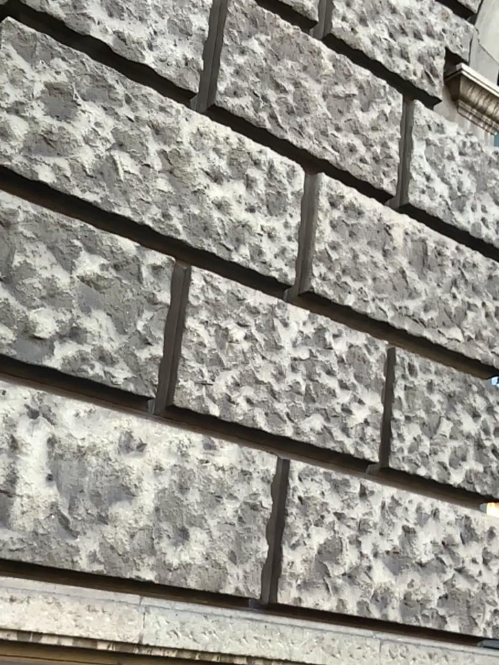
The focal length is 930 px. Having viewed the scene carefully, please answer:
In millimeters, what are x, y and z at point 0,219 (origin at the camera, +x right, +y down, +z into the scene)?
(-668, -303, 2513)

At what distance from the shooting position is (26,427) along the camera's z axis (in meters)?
2.38

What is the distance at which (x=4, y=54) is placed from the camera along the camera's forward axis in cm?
264

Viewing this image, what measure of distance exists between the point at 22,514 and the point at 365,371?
1331 mm

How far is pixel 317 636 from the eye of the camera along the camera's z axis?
280cm

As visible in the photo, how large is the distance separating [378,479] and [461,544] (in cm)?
44

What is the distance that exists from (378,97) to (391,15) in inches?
15.3

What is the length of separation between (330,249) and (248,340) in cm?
51

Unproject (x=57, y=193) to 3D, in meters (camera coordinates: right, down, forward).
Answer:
(-0.54, -0.39, 2.61)

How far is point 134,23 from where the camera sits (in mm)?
2894

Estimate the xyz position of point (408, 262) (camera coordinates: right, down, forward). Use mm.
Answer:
(587, -256, 3420)

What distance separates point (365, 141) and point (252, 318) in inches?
36.5

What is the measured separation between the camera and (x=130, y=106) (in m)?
2.82

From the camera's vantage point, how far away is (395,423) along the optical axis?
126 inches

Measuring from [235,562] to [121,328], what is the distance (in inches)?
30.1

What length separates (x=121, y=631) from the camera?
94.1 inches

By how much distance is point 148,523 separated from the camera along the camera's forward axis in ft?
8.29

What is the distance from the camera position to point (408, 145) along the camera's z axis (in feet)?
11.7
